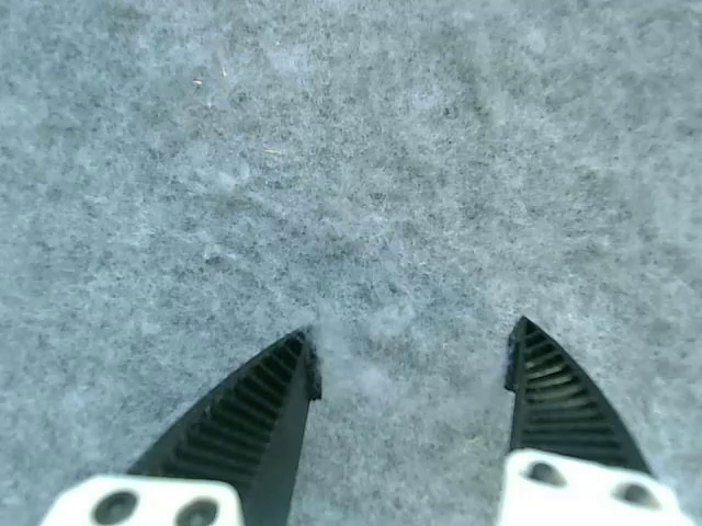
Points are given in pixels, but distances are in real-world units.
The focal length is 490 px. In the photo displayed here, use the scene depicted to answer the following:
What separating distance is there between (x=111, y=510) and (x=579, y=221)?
0.123 m

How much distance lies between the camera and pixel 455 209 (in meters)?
0.132

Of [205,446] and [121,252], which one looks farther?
[121,252]

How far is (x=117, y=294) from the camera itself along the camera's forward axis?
13.2cm

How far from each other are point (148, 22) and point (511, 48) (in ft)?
0.324

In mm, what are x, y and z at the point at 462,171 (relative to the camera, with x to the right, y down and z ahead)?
(30, -25, 133)

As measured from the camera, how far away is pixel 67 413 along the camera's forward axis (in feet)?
0.428

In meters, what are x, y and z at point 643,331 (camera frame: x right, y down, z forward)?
(0.077, 0.018, 0.131)

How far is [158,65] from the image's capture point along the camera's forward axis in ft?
0.443

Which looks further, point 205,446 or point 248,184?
point 248,184

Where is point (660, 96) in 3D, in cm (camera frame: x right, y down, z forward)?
(8.4, -4.5, 13.4)

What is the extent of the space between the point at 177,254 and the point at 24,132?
0.176 feet

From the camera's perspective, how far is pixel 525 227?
13.2 cm

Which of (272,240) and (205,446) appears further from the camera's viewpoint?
(272,240)

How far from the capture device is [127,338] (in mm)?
131

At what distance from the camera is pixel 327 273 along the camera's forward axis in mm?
132

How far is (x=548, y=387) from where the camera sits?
0.103 metres

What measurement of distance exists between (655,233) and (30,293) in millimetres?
167

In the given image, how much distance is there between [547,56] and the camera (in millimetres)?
134

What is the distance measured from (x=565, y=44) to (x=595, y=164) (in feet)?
0.111

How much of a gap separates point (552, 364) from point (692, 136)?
78mm
